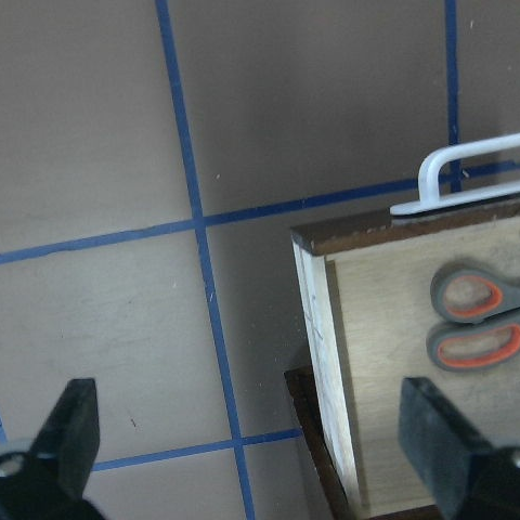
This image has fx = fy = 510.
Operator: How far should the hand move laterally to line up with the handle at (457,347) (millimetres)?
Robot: right by 165 mm
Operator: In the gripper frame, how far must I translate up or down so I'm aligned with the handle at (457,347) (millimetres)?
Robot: down by 70 mm
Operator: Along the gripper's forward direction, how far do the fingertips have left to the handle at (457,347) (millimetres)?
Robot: 207 mm
